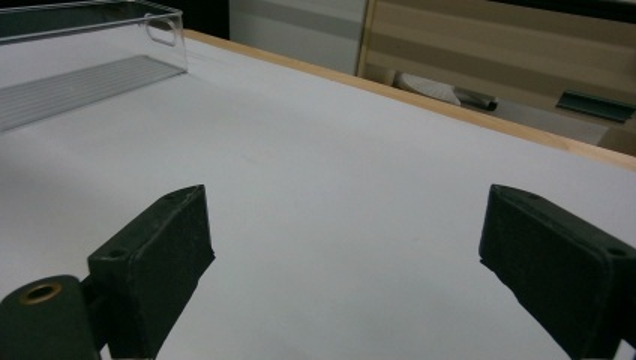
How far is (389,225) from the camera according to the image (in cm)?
24.0

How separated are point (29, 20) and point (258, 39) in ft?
4.90

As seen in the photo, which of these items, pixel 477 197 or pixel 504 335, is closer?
pixel 504 335

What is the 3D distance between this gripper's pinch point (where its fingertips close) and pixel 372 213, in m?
0.14

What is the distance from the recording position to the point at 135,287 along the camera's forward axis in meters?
0.06

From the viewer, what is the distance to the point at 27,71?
30.0cm

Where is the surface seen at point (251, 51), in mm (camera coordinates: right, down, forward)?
(-119, -235, 590)

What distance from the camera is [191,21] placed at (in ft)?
4.87

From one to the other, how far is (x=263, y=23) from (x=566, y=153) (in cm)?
159.0

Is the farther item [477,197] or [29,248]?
[477,197]

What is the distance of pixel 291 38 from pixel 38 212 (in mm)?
1559

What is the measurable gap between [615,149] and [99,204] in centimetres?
182.8

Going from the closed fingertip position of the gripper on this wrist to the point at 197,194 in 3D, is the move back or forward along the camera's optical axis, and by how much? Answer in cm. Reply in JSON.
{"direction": "back", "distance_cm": 2.2}

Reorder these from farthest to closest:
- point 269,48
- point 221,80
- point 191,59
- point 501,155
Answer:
point 269,48 > point 191,59 > point 221,80 > point 501,155

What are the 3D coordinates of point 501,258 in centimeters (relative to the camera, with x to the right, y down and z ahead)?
(5.2, 2.2, 9.1)

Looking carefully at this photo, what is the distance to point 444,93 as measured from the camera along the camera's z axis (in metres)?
1.87

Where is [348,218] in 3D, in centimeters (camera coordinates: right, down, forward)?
(2.4, 2.8, 24.2)

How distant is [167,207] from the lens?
0.08 m

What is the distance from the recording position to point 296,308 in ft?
0.60

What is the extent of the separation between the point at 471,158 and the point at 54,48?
1.347 feet

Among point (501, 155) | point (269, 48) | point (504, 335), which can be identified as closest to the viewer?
point (504, 335)

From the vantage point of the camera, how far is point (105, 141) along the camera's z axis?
0.957ft

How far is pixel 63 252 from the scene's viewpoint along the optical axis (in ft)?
0.64

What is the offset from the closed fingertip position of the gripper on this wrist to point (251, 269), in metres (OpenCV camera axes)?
(-0.049, 0.046, 0.087)

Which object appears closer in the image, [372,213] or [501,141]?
[372,213]

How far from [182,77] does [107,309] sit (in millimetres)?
410

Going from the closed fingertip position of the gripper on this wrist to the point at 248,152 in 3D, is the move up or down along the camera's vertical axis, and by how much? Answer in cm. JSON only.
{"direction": "up", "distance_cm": 3.4}
